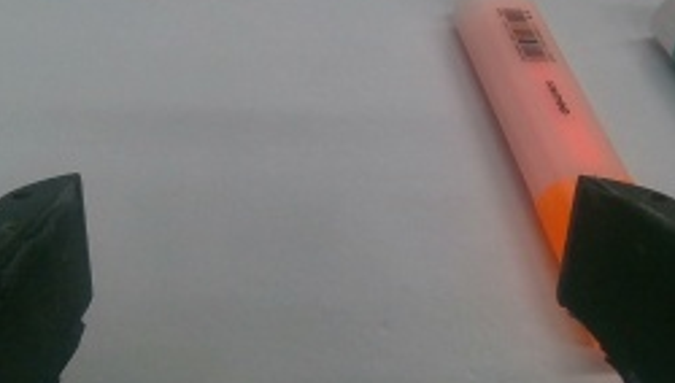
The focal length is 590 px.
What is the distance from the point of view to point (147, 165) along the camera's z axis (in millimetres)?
148

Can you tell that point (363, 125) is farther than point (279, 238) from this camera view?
Yes

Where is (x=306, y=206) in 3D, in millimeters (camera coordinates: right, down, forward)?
(-8, 4, 151)

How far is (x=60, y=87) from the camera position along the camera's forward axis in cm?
15.8

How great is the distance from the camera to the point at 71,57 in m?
0.165

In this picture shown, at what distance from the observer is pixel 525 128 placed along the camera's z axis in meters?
0.165

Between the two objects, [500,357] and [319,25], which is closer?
[500,357]

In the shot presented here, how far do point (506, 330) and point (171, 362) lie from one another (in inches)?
3.03

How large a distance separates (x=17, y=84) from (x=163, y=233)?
65 mm

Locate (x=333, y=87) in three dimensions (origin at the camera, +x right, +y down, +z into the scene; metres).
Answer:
(-0.002, -0.031, 0.177)

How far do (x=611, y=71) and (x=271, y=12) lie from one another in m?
0.113

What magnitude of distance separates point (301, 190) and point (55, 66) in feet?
0.266

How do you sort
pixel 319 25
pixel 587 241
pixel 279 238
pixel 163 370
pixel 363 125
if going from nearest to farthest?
1. pixel 587 241
2. pixel 163 370
3. pixel 279 238
4. pixel 363 125
5. pixel 319 25

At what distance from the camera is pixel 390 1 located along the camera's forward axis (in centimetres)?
20.6

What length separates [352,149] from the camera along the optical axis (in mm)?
165

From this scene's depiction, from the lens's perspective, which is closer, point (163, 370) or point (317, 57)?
point (163, 370)

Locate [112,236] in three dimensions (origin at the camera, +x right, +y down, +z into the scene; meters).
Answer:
(-0.054, 0.011, 0.135)

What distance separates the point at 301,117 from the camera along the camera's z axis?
0.550 ft

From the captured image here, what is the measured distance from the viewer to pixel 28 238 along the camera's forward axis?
7.0cm

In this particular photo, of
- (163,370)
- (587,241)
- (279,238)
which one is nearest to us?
(587,241)

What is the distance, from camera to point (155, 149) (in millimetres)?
152

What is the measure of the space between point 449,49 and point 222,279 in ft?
0.362
